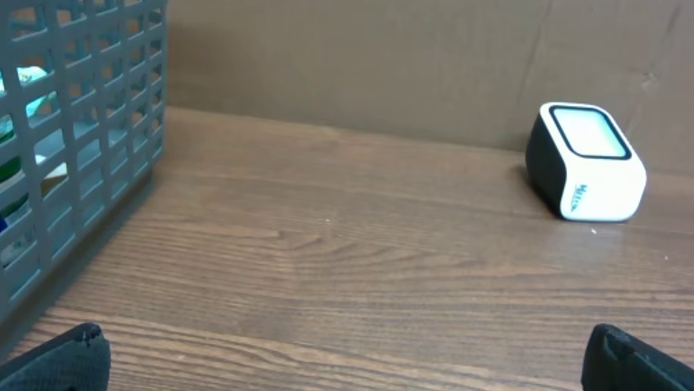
the point at (261,246) distance from lens - 0.386 m.
depth difference (the point at (245,104) farther than the point at (194,357)) - 0.349 m.
the point at (221,252) behind the point at (408,353) (depth) - 0.068 m.
far object the point at (451,288) vs the point at (172,384) - The point at (451,288).
